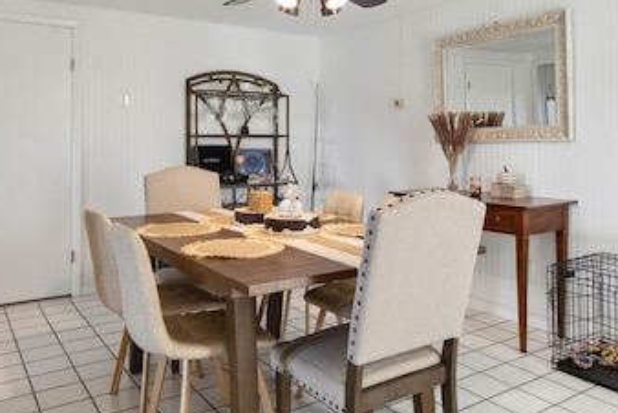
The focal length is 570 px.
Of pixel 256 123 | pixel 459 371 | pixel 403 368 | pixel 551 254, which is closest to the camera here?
pixel 403 368

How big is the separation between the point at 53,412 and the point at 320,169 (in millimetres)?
3299

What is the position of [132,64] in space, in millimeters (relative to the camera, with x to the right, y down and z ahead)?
(-1369, -1112, 4432)

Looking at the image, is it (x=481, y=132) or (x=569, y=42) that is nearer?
(x=569, y=42)

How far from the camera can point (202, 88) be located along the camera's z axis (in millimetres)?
4720

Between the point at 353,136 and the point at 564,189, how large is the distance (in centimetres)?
204

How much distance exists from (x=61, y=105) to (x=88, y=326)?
5.36ft

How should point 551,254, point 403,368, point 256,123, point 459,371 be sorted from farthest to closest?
point 256,123, point 551,254, point 459,371, point 403,368

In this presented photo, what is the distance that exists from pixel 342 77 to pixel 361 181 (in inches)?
37.5

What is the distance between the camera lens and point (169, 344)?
1894 millimetres

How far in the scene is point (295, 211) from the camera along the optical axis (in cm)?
263

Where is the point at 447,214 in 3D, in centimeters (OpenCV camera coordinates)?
(42, 2, 171)

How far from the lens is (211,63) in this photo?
15.6 feet

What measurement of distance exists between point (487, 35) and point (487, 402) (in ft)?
7.37

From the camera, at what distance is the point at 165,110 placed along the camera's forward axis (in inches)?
181

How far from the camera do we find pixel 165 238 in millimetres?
2454

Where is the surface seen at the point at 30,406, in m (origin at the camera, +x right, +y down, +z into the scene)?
(-1.20, 0.85, 2.57)

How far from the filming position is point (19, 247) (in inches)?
164

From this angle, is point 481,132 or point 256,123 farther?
point 256,123

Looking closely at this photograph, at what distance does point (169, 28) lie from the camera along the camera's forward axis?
4.55m

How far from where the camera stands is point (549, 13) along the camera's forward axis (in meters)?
3.24

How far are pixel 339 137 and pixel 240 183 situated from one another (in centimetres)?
99
